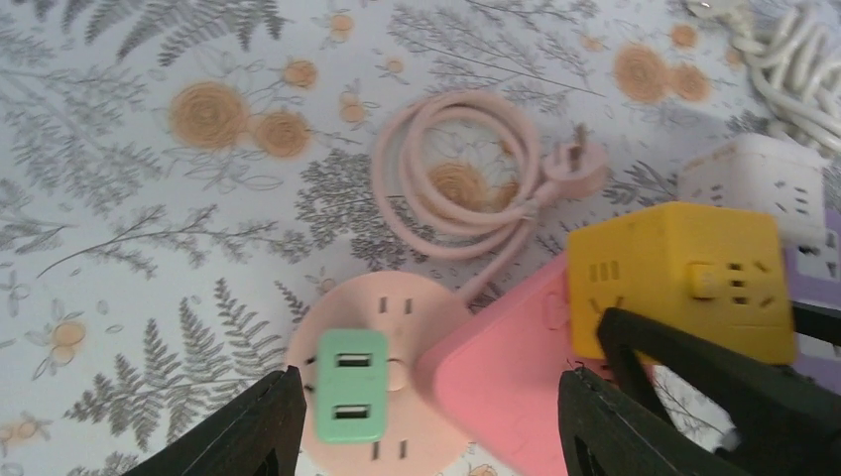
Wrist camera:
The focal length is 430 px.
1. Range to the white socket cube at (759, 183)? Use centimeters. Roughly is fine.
around 24 cm
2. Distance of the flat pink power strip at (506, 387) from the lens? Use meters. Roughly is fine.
around 0.19 m
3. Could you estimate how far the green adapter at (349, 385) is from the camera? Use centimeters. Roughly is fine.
around 18 cm
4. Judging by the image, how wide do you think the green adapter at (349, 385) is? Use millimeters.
around 31 mm
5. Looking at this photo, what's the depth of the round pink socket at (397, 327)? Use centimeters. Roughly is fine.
around 21 cm
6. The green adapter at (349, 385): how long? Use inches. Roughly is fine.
around 2 in
